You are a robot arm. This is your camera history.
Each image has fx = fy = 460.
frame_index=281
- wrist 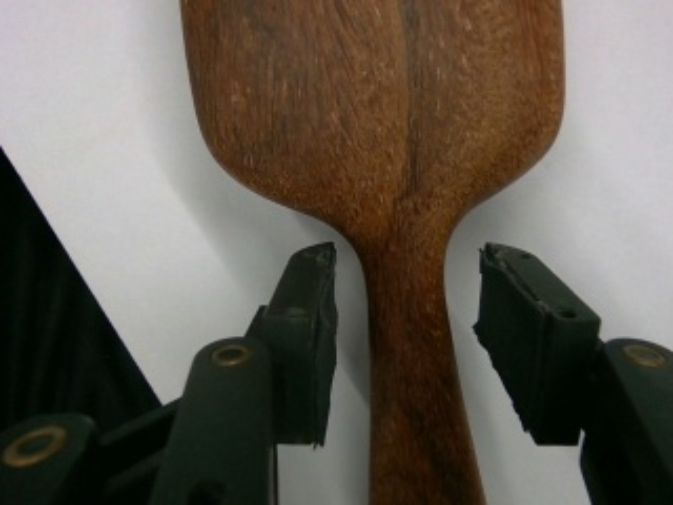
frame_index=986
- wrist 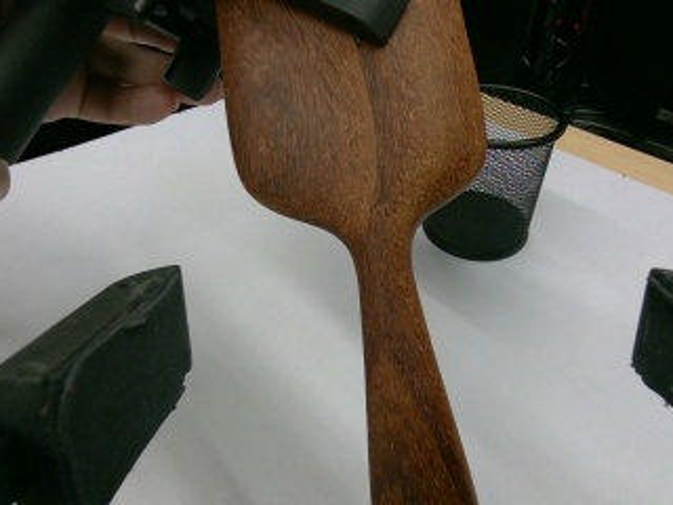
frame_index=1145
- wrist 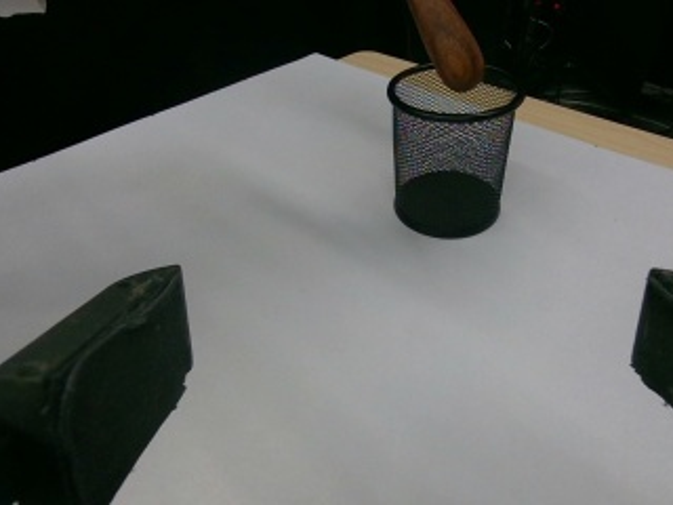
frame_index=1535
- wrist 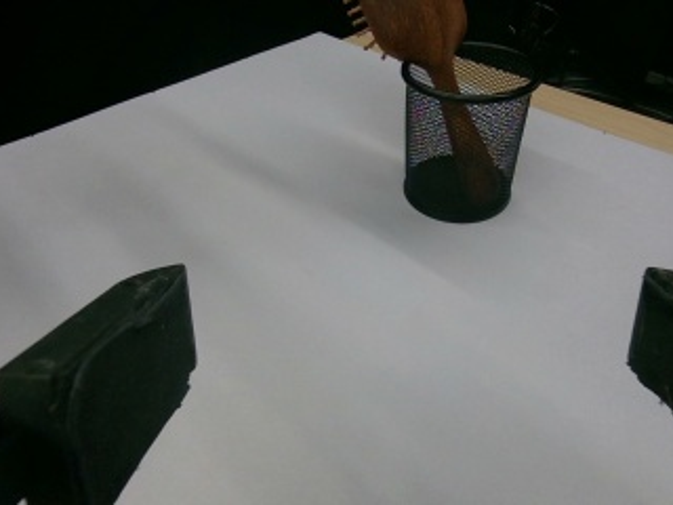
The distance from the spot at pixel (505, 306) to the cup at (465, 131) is 11.1 cm.
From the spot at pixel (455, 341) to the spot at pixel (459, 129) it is 13.0 cm.
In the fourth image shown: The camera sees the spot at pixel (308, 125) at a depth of 44.5 cm.
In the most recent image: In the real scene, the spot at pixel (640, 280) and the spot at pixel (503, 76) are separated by 16.4 cm, point to point.
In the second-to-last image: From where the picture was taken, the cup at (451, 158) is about 29.1 cm away.
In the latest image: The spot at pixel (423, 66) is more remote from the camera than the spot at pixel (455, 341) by 4.9 cm.
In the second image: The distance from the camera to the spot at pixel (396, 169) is 13.6 cm.
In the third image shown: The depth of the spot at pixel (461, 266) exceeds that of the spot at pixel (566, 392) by 7.6 cm.
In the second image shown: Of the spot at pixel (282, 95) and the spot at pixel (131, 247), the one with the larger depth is the spot at pixel (131, 247).
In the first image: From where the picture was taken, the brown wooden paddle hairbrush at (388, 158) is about 9.2 cm away.
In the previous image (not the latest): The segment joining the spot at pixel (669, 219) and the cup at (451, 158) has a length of 18.3 cm.
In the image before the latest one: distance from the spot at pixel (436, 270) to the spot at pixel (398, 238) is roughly 4.2 cm
